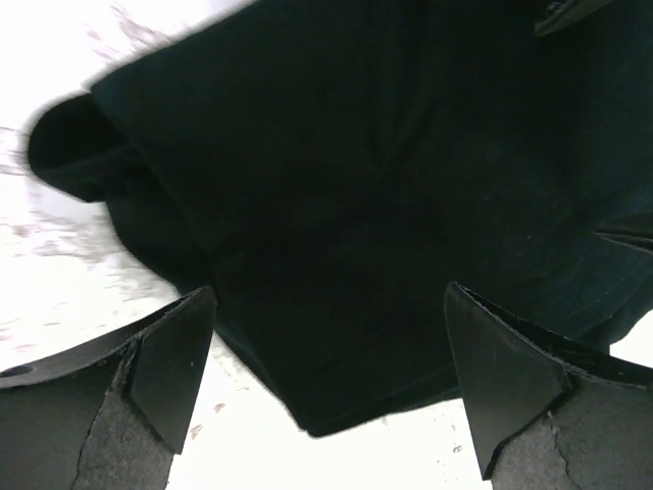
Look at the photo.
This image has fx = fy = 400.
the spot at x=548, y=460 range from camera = 0.078 meters
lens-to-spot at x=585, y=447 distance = 0.067 meters
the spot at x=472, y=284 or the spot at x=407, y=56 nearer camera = The spot at x=407, y=56
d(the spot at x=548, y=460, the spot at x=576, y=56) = 0.163 meters
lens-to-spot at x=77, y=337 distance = 0.207 meters
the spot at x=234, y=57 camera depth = 0.150 meters
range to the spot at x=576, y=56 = 0.167 meters
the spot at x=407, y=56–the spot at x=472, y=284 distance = 0.105 meters
